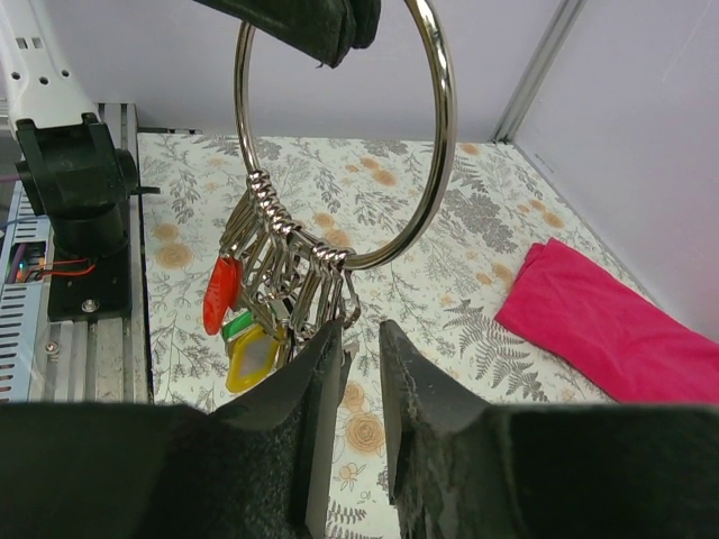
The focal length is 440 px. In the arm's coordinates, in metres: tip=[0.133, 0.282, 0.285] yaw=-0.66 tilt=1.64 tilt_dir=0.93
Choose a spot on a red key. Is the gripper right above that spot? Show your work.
Red key: at (223, 286)
Going straight down, the gripper lands at: (281, 537)
Offset right in the picture: about -0.054 m
Offset up in the picture: about 0.039 m
Picture right, in the arm's axes = (cos(yaw), sin(yaw)) = (cos(-0.66), sin(-0.66)) = (0.790, -0.613)
Picture up, in the arm's axes = (-sin(yaw), cos(yaw)) = (0.613, 0.790)
Move = offset right * picture right + offset up * picture up = -0.054 * (0.790, -0.613) + 0.039 * (0.613, 0.790) = (-0.019, 0.064) m
Target = tip + move = (0.133, 0.282) + (-0.019, 0.064) = (0.114, 0.346) m
Length of the move = sqrt((-0.019)^2 + 0.064^2) = 0.067 m
Lined up (within 0.02 m)? 0.067 >= 0.02, so no
